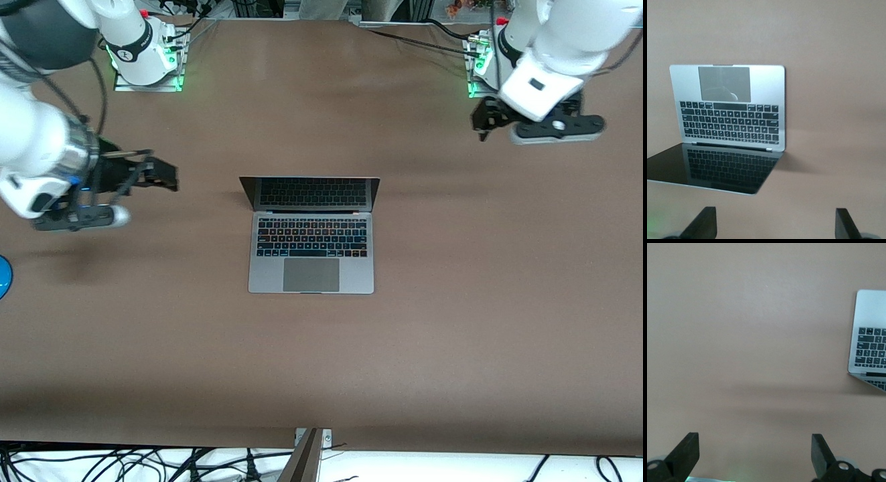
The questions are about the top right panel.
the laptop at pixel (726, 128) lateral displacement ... left by 158 mm
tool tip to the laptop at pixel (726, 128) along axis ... 415 mm
